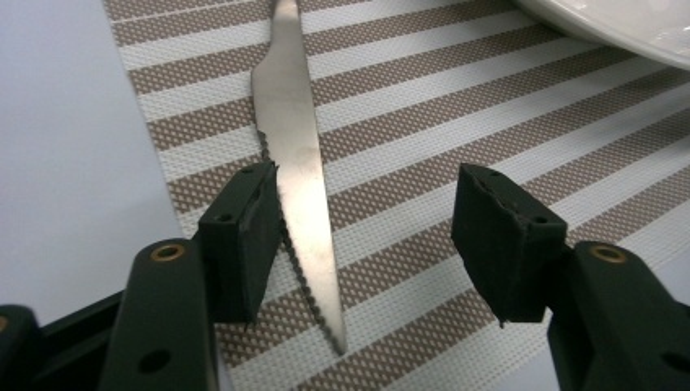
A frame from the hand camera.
[request] Estimate how far point x=192, y=162 lies from point x=87, y=36 in the physical scene. Measure in mm. Format: JSON
[reply] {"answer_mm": 64}
[request] Find the distance between the striped placemat @ x=456, y=105 and the camera. Measure in mm. Format: JSON
[reply] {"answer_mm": 143}
[request] Distance between the striped placemat @ x=456, y=105 and point x=515, y=220 please
Measure in mm. Format: JSON
[reply] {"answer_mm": 82}
[request] How far off is point x=296, y=165 from point x=575, y=238? Measure in mm. Format: JSON
[reply] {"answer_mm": 104}
[request] So how far away from us is point x=54, y=285 in this picture? Measure in mm. Format: JSON
[reply] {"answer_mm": 94}
[request] How far is point x=54, y=285 located from point x=428, y=157? Measure in mm. Format: JSON
[reply] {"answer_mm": 121}
